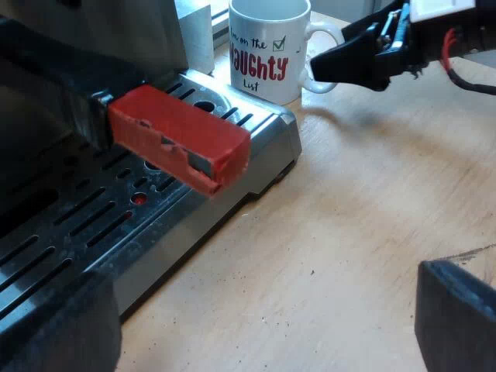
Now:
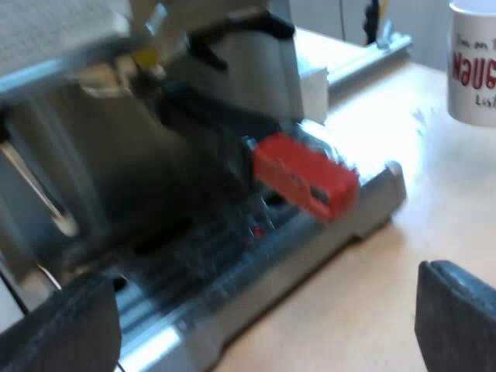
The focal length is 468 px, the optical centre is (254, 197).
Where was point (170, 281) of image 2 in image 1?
[32, 268]
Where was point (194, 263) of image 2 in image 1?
[62, 242]
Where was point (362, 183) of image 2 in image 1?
[254, 134]
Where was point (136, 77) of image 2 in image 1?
out of view
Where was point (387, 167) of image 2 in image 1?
[279, 115]
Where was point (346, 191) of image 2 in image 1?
[235, 156]
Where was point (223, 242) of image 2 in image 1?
[97, 215]
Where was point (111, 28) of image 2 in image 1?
out of view
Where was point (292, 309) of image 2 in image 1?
[186, 280]
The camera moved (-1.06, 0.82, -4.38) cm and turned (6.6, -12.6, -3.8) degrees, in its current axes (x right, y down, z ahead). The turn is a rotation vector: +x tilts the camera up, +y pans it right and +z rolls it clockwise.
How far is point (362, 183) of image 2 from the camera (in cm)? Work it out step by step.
In image 1: (254, 134)
Lens distortion: small
Corrected for the turn = (254, 134) rotated by (-6.6, 12.6, 3.8) degrees = (361, 191)
Shift in y = 191 - 183 = 8 px, too small to triangulate
Depth by eye ≈ 41.0 cm
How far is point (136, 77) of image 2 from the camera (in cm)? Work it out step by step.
In image 1: out of view, so can't triangulate
Depth by eye ≈ 25.6 cm
